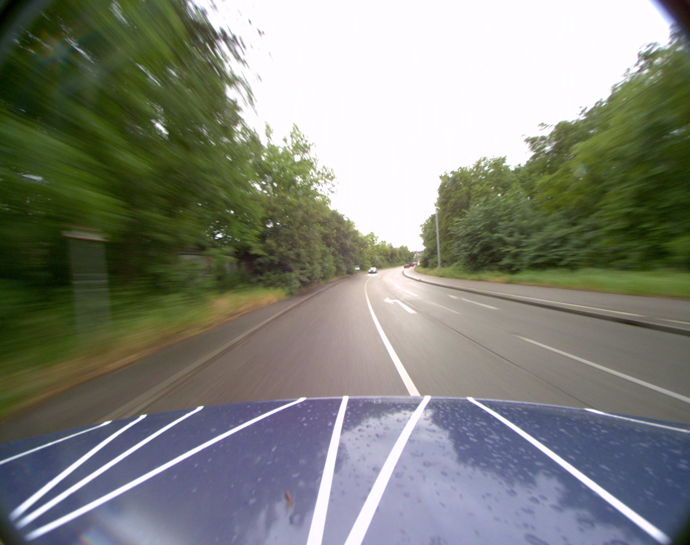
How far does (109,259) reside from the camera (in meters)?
6.15

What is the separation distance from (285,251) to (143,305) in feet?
27.6

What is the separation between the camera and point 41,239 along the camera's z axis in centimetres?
426

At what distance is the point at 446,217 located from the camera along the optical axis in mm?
35759

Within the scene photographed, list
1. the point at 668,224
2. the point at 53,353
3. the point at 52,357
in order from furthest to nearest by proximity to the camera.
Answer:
1. the point at 668,224
2. the point at 53,353
3. the point at 52,357

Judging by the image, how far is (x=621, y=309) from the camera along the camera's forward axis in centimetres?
720

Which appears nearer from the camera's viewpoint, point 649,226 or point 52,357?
point 52,357

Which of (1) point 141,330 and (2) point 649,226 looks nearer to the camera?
(1) point 141,330

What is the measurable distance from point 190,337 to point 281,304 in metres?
5.87

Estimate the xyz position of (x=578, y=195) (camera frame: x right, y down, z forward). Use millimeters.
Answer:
(19544, -6699, 20445)

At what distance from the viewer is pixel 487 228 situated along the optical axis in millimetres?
21622

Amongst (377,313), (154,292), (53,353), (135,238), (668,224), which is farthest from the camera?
(668,224)

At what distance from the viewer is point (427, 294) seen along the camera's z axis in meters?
14.9

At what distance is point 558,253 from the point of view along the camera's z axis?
15.2 m

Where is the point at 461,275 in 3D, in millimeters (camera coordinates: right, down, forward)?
(11388, 60, 23847)

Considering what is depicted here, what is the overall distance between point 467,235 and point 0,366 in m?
27.8

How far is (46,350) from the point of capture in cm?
359

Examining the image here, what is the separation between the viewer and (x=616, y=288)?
921 cm

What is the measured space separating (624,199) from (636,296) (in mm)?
6729

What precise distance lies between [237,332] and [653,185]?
18084mm

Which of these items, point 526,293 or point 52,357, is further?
point 526,293

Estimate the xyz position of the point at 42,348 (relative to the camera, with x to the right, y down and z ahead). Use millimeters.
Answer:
(-4660, 1121, 3711)

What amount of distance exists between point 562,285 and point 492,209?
1183 centimetres
